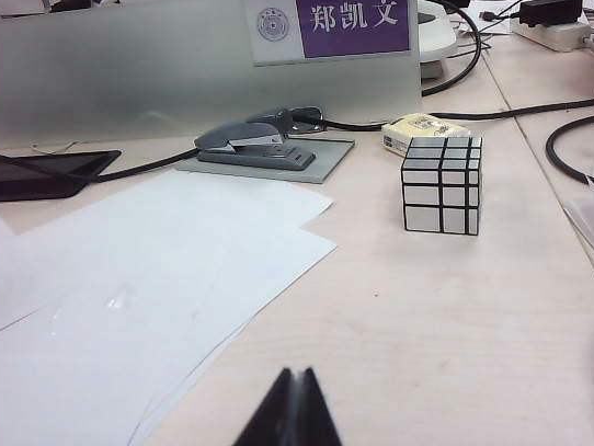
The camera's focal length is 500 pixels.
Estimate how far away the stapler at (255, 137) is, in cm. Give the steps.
Physical size ≈ 5.5 cm
Edge pixels: (254, 166), (257, 114)
Size in the image = √((257 - 254)² + (166 - 114)²) = 52 px
Depth = focal length × physical size / size in the image = 500 × 5.5 / 52 = 52.9 cm
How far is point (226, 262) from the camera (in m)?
0.393
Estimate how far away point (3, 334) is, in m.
0.350
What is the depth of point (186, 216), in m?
0.463
